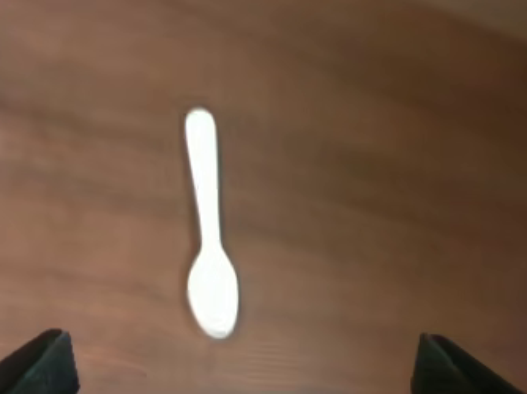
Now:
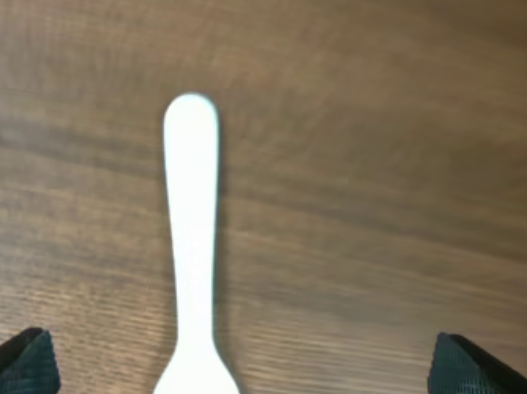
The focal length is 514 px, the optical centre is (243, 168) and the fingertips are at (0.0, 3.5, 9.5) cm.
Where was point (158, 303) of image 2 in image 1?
[186, 225]
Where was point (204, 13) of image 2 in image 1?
[202, 61]
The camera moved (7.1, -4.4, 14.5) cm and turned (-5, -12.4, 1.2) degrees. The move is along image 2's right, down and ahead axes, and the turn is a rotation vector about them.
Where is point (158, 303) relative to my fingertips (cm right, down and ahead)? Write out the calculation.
Match in image 1: (186, 225)
Lens distortion: small
Without the rotation = (186, 225) rotated by (5, 12.4, -1.2) degrees = (298, 180)
Disparity in x = 298 - 158 = 140 px
Pixels from centre = 298 - 243 = 55 px
Depth = (focal length * move right - pixels from centre * move ahead) / disparity = (514 * 7.1 - 55 * 14.5) / 140 = (3649.4 - 797.5) / 140 = 2851.9 / 140 = 20.4 cm
Right of the camera = (x - centre x) * depth / focal length = (158 - 243) * 20.4 / 514 = -3.4 cm
Down from the camera = (y - centre y) * depth / focal length = (303 - 168) * 20.4 / 514 = 5.4 cm
Offset = (right, down, depth) - fingertips = (-3.4, 5.4, 20.4) - (0.0, 3.5, 9.5) = (-3.4, 1.9, 10.9) cm
Is that point where the fingertips would close? no
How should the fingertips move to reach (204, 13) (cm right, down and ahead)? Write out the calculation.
Match in image 1: (202, 61)
Lens distortion: small
Without the rotation = (202, 61) rotated by (5, 12.4, -1.2) degrees = (311, 12)
Disparity in x = 311 - 204 = 107 px
Pixels from centre = 311 - 243 = 68 px
Depth = (focal length * move right - pixels from centre * move ahead) / disparity = (514 * 7.1 - 68 * 14.5) / 107 = (3649.4 - 986) / 107 = 2663.4 / 107 = 24.9 cm
Right of the camera = (x - centre x) * depth / focal length = (204 - 243) * 24.9 / 514 = -1.9 cm
Down from the camera = (y - centre y) * depth / focal length = (13 - 168) * 24.9 / 514 = -7.5 cm
Offset = (right, down, depth) - fingertips = (-1.9, -7.5, 24.9) - (0.0, 3.5, 9.5) = (-1.9, -11.0, 15.4) cm
Is that point where the fingertips would close? no
